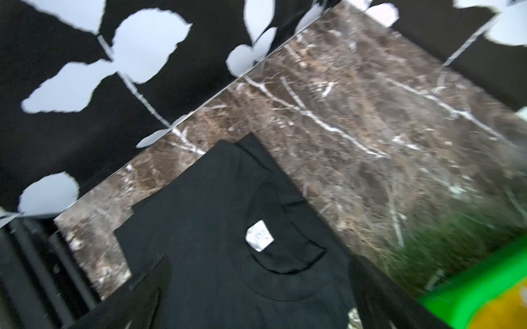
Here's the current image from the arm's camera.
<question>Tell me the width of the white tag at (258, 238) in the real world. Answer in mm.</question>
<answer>Around 30 millimeters, I'd say.</answer>
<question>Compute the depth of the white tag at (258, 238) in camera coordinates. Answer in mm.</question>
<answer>Approximately 246 millimeters.</answer>
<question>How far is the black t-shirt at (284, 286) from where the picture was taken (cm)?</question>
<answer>Around 22.6 centimeters.</answer>
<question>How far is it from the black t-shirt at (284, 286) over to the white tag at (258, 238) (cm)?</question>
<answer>approx 6.0 centimeters</answer>
